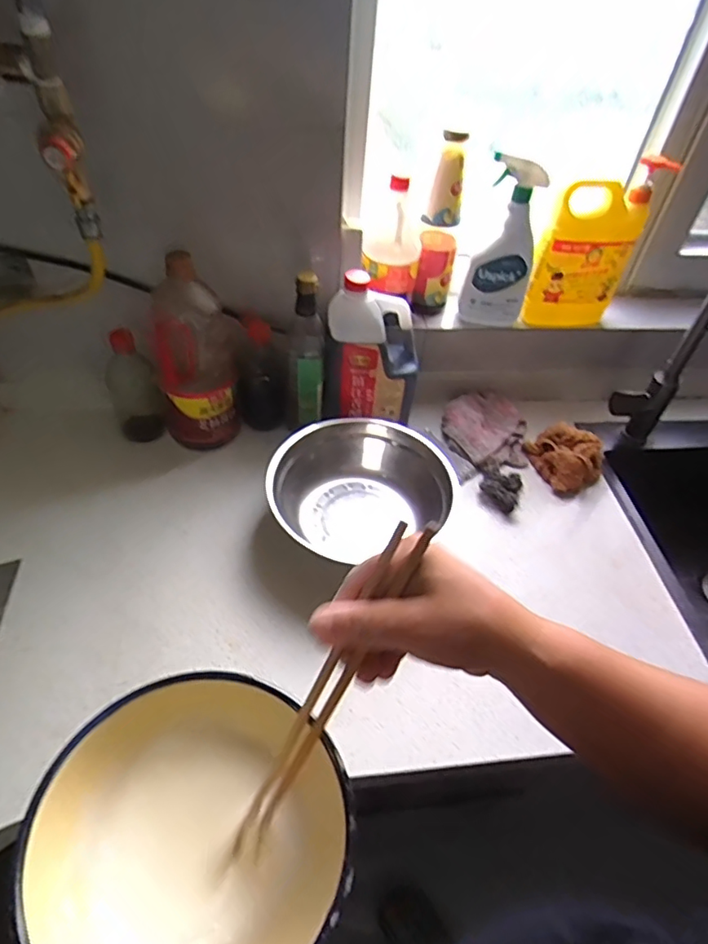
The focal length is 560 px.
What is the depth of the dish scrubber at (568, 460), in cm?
91.3
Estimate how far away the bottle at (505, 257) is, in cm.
86.4
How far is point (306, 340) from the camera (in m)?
0.829
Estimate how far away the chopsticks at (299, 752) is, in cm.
33.6
